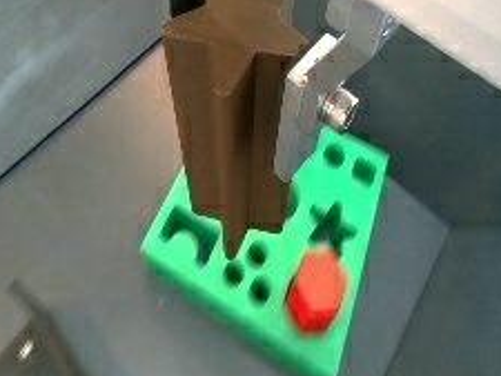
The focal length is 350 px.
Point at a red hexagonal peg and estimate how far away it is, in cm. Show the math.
Position in the image: (315, 297)
Opposite edges: (293, 280), (342, 300)
Size in pixels = √((342 - 293)² + (300 - 280)²) = 53 px
Actual size ≈ 4.6 cm
Depth = focal length · actual size / size in pixels = 350 · 4.6 / 53 = 30.4 cm
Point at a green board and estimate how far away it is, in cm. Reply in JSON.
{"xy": [335, 196], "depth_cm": 42.4}
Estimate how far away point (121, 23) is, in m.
0.579
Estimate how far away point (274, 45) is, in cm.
11.9
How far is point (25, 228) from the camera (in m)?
0.460
